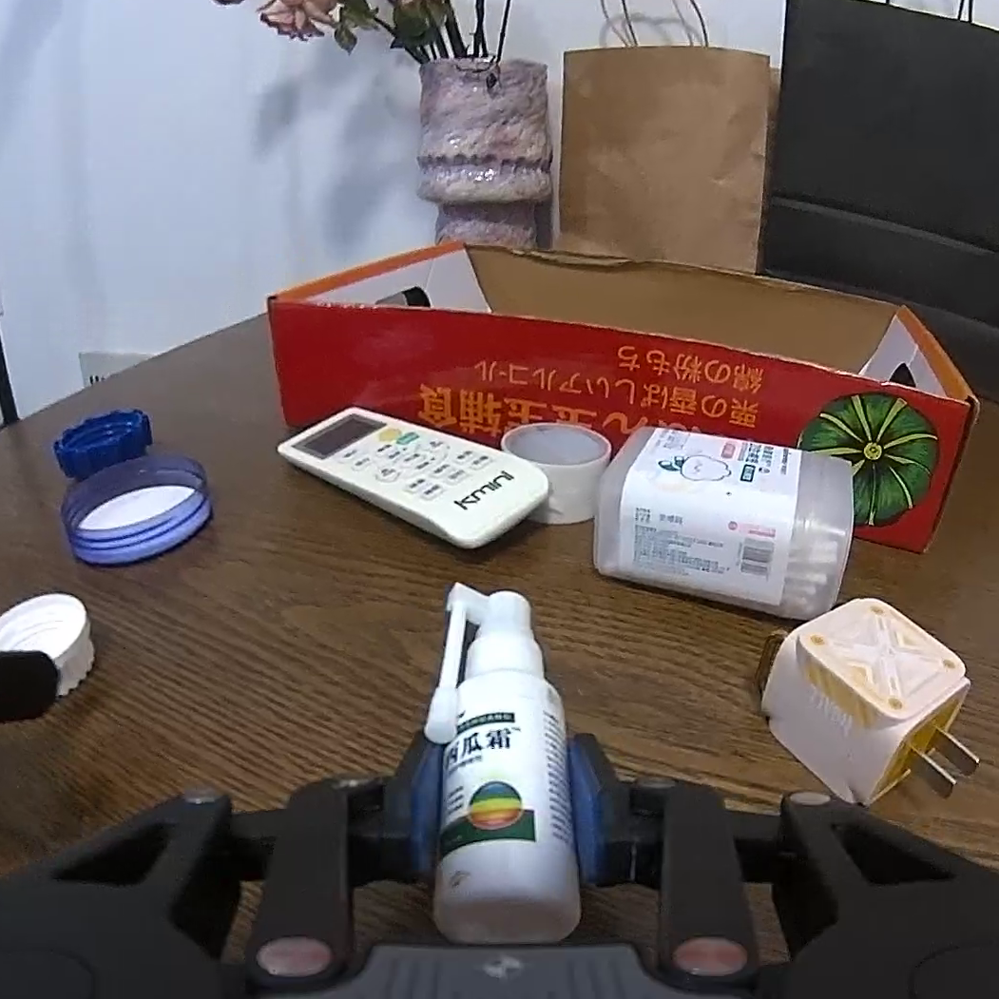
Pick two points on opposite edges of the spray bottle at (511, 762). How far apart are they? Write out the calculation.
Physical size ≈ 2.3 cm
Opposite edges: (443, 766), (565, 760)
Size in pixels = √((565 − 443)² + (766 − 760)²) = 122 px
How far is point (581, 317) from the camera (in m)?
0.49
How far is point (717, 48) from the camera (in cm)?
47.4
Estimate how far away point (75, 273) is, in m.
1.04
